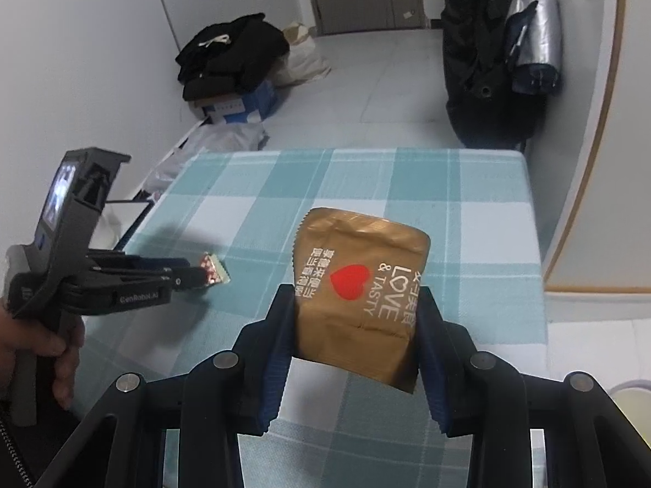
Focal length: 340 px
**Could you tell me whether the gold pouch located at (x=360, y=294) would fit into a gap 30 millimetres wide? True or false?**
False.

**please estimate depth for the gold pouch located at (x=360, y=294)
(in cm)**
11.4 centimetres.

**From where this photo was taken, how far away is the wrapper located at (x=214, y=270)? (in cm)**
28.6 centimetres.

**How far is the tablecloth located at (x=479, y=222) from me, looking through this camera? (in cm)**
28.7 centimetres.

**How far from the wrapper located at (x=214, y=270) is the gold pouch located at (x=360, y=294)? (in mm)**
217 millimetres.

